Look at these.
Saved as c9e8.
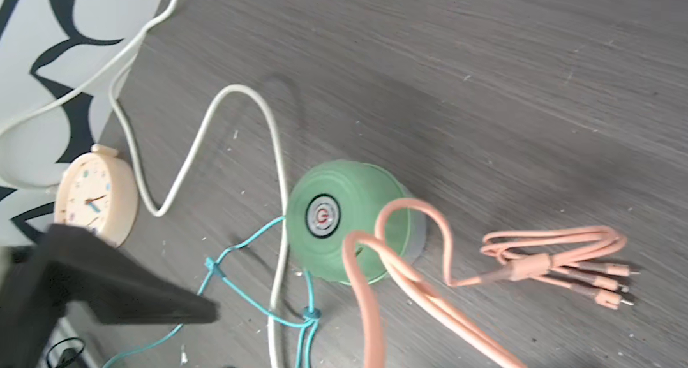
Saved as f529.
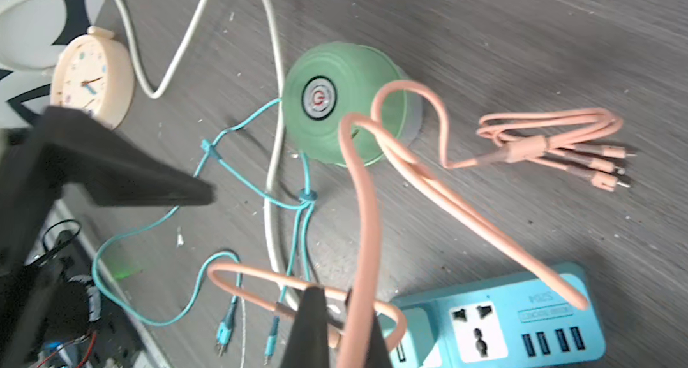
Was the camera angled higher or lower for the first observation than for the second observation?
Higher.
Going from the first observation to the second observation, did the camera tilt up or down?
Down.
